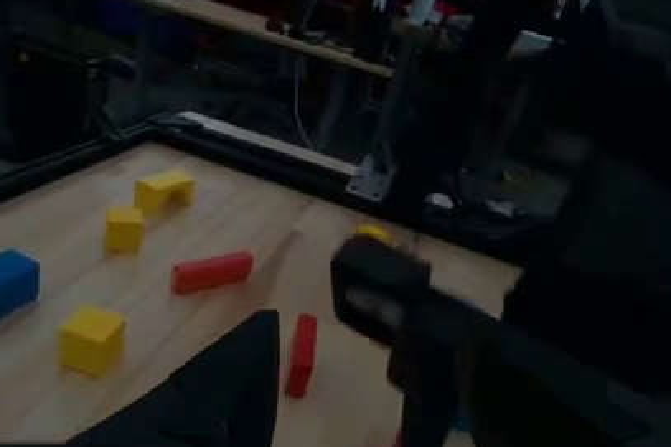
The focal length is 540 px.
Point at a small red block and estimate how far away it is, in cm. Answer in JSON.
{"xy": [197, 274], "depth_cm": 45.0}
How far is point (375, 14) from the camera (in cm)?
264.9
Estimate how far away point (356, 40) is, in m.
2.819
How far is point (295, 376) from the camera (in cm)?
37.2
